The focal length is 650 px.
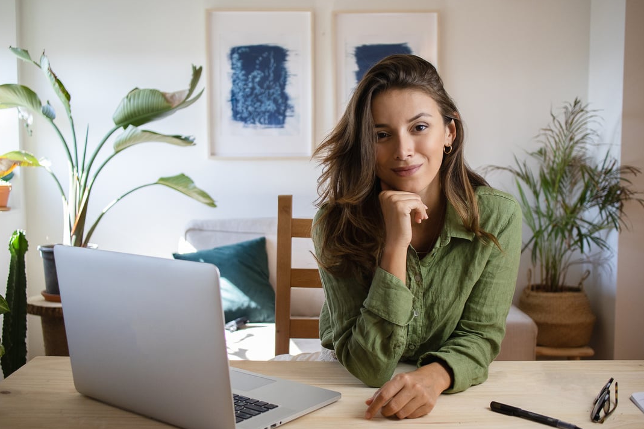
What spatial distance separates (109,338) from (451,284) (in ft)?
2.36

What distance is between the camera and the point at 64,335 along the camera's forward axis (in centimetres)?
294

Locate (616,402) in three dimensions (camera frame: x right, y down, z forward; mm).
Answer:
(479, 307, 1047)

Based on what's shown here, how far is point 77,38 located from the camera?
3533mm

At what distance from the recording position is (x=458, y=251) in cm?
141

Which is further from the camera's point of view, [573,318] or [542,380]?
[573,318]

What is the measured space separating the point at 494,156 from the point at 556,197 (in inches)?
18.1

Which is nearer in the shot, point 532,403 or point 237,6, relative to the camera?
point 532,403

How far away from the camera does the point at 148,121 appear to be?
9.64 ft

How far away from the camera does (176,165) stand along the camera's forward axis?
142 inches

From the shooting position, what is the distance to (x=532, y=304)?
331 centimetres

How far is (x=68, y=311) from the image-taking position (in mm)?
1080

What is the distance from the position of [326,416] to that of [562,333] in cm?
253

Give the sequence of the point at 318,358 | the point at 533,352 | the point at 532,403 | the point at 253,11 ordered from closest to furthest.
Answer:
the point at 532,403
the point at 318,358
the point at 533,352
the point at 253,11

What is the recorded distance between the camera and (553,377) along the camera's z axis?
1208mm

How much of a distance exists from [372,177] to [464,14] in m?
2.43

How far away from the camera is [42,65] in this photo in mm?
2853

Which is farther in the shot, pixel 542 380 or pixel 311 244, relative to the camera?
pixel 311 244

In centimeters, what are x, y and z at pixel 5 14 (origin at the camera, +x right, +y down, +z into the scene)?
(-165, -104, 340)

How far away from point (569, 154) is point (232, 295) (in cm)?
182

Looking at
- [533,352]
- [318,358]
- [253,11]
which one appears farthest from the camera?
[253,11]

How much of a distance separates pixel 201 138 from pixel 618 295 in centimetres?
236

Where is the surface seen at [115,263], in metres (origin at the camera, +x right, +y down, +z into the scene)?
(-0.31, 0.07, 0.96)
